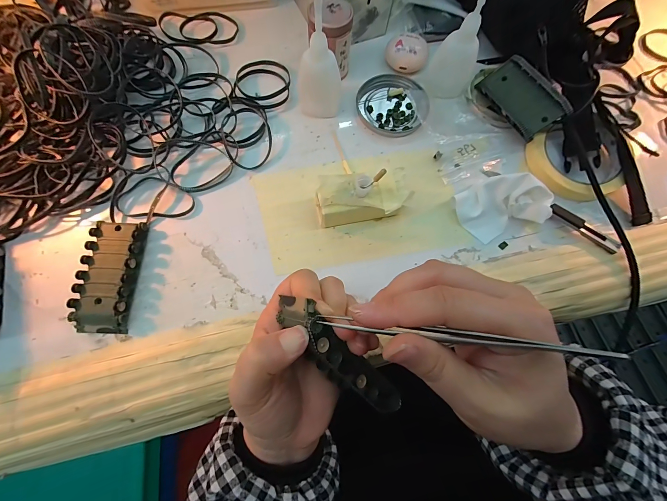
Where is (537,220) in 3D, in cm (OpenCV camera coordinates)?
(19.2, -2.8, 27.8)

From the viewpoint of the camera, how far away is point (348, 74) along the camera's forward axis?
13.66 inches

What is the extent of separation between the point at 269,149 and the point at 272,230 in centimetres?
8.9

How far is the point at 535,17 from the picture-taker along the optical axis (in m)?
0.30

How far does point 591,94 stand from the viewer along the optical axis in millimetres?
287

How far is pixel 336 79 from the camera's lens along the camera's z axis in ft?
0.96

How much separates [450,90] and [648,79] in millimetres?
251

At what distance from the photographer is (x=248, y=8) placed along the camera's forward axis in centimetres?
37.3

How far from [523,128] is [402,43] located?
16.2cm

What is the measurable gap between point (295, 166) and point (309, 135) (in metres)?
0.04

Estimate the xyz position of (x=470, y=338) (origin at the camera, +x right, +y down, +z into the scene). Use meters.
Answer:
(0.060, 0.039, 0.130)

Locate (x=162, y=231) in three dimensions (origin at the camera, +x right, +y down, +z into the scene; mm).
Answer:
(-163, -18, 281)

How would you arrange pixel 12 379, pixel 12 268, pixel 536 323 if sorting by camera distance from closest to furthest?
pixel 536 323 < pixel 12 379 < pixel 12 268

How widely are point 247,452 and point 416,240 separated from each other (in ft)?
0.72

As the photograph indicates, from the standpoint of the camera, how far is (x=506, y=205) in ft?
0.94

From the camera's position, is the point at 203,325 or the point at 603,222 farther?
the point at 603,222

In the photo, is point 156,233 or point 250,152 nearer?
point 156,233

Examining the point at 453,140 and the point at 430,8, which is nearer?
the point at 453,140

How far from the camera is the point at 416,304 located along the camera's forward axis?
134 millimetres

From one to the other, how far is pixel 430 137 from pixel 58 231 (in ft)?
1.23

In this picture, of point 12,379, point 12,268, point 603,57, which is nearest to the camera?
point 12,379

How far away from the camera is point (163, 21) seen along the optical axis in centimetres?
36.4

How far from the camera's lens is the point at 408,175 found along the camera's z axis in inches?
11.85
